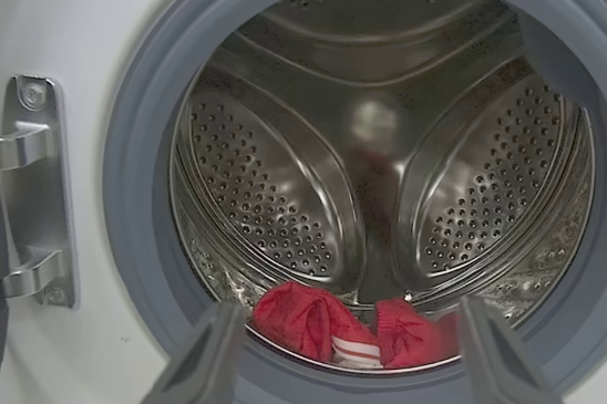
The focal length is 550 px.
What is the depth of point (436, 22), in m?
0.62
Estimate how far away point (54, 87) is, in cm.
29.7
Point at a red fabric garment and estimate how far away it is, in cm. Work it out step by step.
Location: (299, 314)
Edges: (263, 298), (352, 342)
Span in the image = √((352 − 263)² + (342 − 298)²) = 99 px
Actual span ≈ 9.0 cm
Depth = focal length × actual span / span in the image = 550 × 9.0 / 99 = 50.0 cm
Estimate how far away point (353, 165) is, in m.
0.70
